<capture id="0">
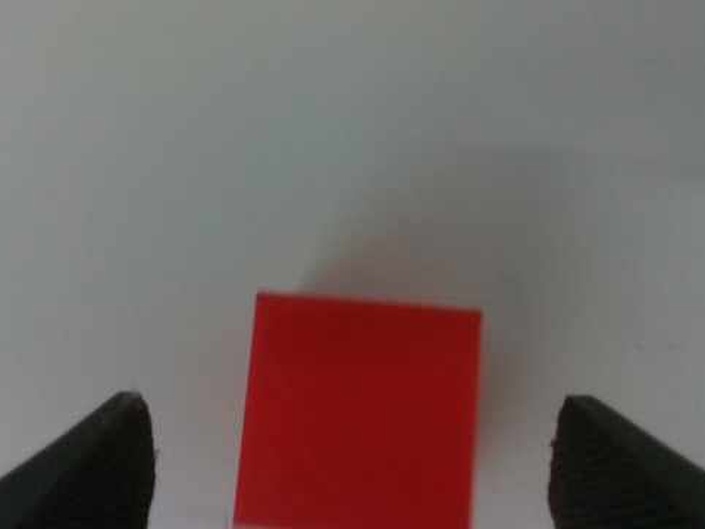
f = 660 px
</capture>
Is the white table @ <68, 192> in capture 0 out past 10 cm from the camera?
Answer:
yes
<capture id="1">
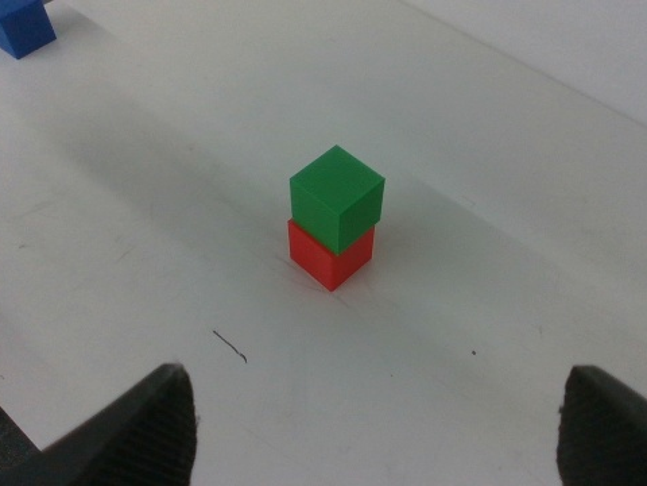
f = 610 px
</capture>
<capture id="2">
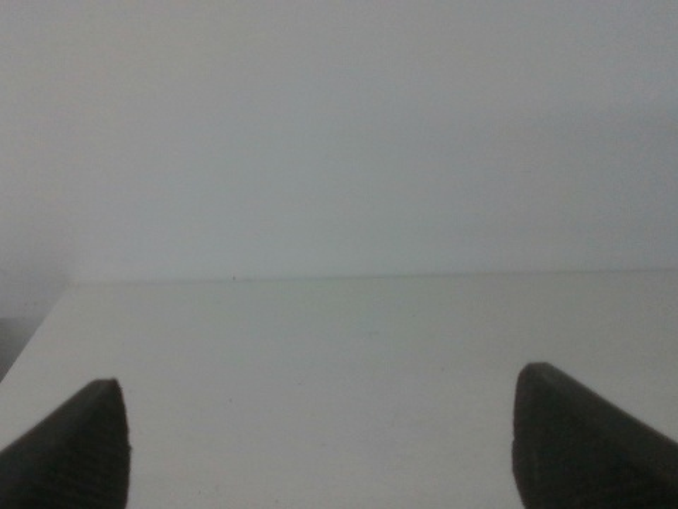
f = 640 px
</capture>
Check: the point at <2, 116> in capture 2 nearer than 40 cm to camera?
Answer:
no
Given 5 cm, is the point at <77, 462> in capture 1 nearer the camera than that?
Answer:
no
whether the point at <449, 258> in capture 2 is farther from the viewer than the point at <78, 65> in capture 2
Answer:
yes
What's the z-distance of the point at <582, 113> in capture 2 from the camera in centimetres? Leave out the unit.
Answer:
62.0
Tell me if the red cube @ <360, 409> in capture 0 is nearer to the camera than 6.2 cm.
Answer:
no
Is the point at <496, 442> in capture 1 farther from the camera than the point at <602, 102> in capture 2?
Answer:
no
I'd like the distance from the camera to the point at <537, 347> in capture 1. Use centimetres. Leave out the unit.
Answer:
48.0
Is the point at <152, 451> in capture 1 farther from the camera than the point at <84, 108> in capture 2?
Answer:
no
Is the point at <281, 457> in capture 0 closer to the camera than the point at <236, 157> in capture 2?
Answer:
yes
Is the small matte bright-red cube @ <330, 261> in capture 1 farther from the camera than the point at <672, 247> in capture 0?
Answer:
yes
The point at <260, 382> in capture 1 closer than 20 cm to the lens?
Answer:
no
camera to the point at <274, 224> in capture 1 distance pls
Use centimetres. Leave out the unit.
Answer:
54.6
